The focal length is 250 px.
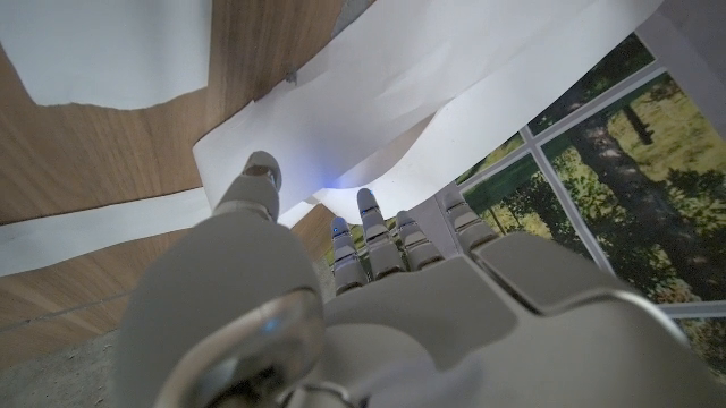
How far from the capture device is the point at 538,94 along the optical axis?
23.3cm

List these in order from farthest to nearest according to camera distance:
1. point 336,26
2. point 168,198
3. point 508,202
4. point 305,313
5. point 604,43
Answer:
point 508,202
point 168,198
point 604,43
point 336,26
point 305,313

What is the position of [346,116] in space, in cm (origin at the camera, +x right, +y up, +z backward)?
(-0.7, 6.0, -17.5)

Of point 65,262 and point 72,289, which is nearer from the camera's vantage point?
point 65,262

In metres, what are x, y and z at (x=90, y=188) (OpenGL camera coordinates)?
(-0.210, 0.015, -0.199)

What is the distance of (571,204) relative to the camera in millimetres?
302

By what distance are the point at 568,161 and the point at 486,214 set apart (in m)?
0.12

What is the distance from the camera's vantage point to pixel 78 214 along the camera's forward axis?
0.22 meters

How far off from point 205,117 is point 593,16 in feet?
0.92

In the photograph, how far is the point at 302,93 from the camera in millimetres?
181

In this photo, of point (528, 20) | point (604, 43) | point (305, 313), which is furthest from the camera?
point (604, 43)

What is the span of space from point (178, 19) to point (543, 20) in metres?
0.20

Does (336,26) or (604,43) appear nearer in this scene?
(336,26)

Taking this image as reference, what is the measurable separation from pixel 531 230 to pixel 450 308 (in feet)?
1.15

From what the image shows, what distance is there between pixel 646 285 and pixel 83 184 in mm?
518

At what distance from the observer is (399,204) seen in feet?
0.94

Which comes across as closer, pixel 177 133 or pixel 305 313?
pixel 305 313

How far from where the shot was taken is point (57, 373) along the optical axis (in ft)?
1.57

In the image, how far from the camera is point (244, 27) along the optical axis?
0.485 ft

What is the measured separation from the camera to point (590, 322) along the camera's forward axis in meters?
0.05

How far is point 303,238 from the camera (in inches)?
22.20

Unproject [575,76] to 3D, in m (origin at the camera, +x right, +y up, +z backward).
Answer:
(0.190, 0.107, -0.220)

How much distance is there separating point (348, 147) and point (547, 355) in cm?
15.0
